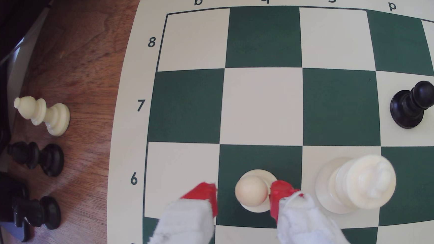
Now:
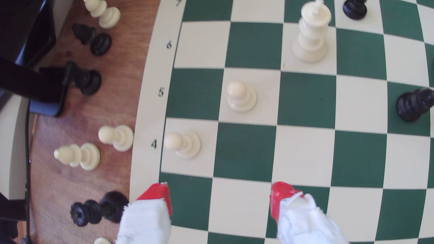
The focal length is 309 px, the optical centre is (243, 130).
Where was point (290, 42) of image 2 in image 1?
[314, 183]
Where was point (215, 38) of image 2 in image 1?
[200, 177]
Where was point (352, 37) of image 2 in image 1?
[403, 163]
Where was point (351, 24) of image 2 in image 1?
[402, 141]
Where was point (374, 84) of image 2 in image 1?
[424, 230]
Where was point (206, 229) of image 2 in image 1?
out of view
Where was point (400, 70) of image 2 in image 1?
out of view
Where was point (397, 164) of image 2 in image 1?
out of view
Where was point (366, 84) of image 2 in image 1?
[414, 232]
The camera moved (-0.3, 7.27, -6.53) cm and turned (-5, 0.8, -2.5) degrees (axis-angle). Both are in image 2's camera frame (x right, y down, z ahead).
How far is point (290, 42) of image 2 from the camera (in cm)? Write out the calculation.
Match in image 1: (314, 183)
Lens distortion: too large to triangulate
Depth ≈ 19.7 cm
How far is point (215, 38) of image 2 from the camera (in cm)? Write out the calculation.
Match in image 1: (200, 177)
Lens distortion: too large to triangulate
Depth ≈ 20.4 cm
